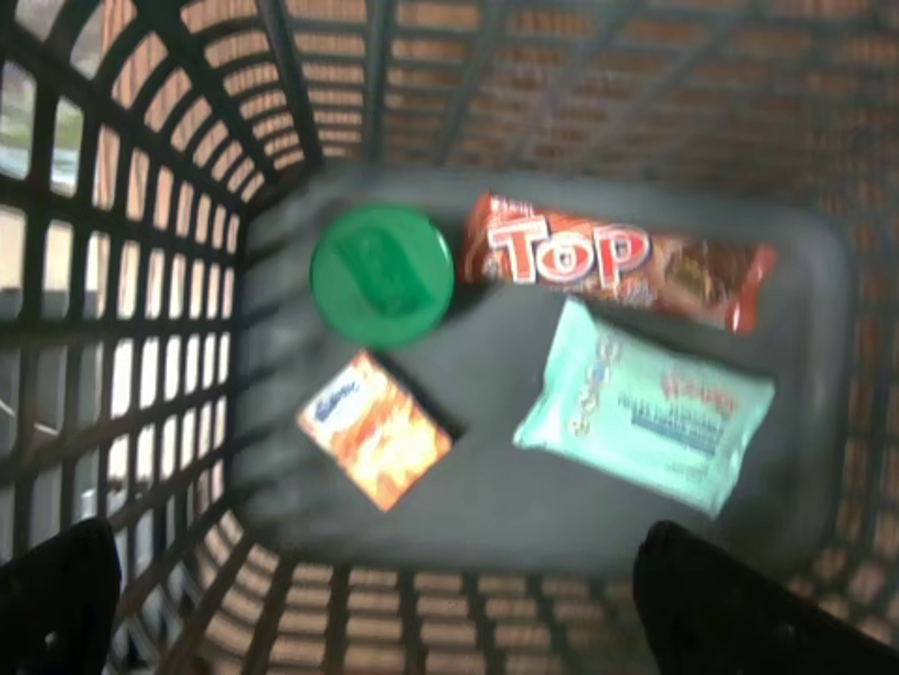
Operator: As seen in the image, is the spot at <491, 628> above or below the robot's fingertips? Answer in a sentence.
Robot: In the image, the spot at <491, 628> is below the robot's fingertips.
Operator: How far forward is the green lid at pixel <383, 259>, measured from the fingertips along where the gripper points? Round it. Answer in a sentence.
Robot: The fingertips would come level with the green lid at pixel <383, 259> after a forward move of 7 inches.
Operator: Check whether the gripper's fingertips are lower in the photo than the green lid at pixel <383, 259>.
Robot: Yes.
